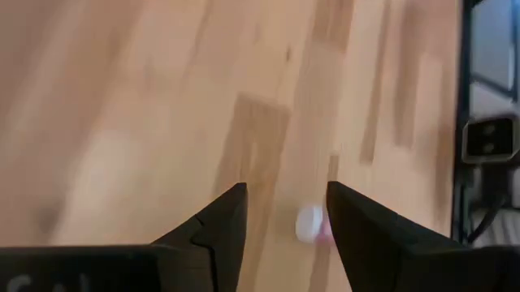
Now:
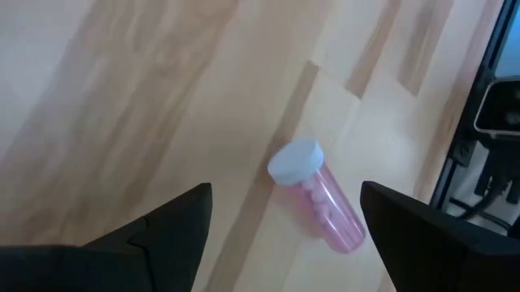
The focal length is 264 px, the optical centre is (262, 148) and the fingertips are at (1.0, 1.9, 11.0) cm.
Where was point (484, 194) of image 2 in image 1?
[485, 212]
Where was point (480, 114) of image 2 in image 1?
[466, 148]
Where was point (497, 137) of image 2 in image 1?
[483, 163]
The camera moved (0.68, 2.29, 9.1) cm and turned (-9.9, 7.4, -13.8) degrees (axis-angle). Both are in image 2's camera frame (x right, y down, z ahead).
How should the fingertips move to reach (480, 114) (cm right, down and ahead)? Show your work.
Same point in image 1: (466, 148)
Lens distortion: small
Corrected for the turn = (466, 148) rotated by (9.9, -7.4, 13.8) degrees = (416, 145)
Parallax in x = 416 - 480 = -64 px
Pixels from centre = 416 - 262 = 154 px
Depth = (focal length * move right - pixels from centre * move ahead) / parallax = (264 * 0.68 - 154 * 9.1) / (-64) = (179.52 - 1401.4) / (-64) = -1221.88 / (-64) = 19.1 cm
Right of the camera ≈ 16.0 cm
Down from the camera ≈ -2.5 cm
Offset = (right, down, depth) - fingertips = (16.0, -2.5, 19.1) - (1.0, 1.9, 11.0) = (15.0, -4.4, 8.1) cm
Is that point where the fingertips would close? no
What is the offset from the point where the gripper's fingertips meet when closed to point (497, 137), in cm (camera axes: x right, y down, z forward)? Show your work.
Same point in image 1: (483, 163)
Lens distortion: small
Corrected for the turn = (483, 163) rotated by (9.9, -7.4, 13.8) degrees = (425, 162)
Parallax in x = 425 - 497 = -72 px
Pixels from centre = 425 - 262 = 163 px
Depth = (focal length * move right - pixels from centre * move ahead) / parallax = (264 * 0.68 - 163 * 9.1) / (-72) = (179.52 - 1483.3) / (-72) = -1303.78 / (-72) = 18.1 cm
Right of the camera ≈ 16.3 cm
Down from the camera ≈ -0.8 cm
Offset = (right, down, depth) - fingertips = (16.3, -0.8, 18.1) - (1.0, 1.9, 11.0) = (15.3, -2.7, 7.1) cm
Is that point where the fingertips would close? no
